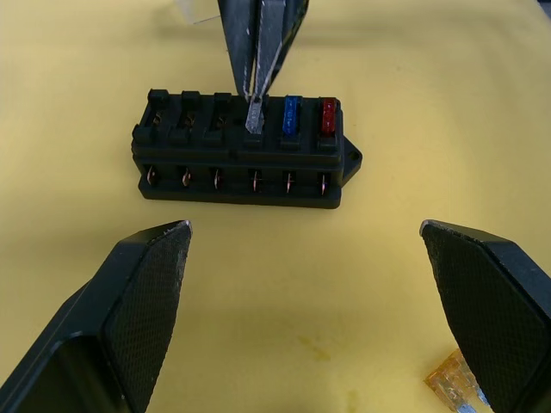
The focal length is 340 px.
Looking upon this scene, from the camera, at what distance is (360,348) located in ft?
0.403

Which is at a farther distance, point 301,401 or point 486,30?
point 486,30

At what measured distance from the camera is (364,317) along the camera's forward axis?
128 mm

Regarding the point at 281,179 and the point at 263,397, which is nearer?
the point at 263,397

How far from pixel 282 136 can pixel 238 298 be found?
0.067 m

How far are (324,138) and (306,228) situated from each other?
39mm

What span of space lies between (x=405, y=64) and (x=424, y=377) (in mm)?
172

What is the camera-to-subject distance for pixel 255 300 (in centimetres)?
13.3

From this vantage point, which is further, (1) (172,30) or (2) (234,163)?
(1) (172,30)

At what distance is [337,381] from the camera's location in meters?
0.118

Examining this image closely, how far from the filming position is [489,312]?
0.068 m

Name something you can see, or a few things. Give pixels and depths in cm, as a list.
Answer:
- blue fuse [291,116]: 14.2 cm
- red fuse [327,114]: 14.2 cm
- small grey fuse [254,118]: 13.8 cm

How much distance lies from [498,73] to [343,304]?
171 millimetres

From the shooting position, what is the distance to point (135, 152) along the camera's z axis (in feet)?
0.474

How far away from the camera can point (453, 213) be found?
14.9 centimetres

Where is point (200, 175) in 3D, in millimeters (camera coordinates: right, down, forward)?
(-33, -13, 149)

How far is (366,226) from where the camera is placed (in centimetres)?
14.9

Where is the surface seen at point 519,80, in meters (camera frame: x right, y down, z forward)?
(0.142, -0.073, 0.195)
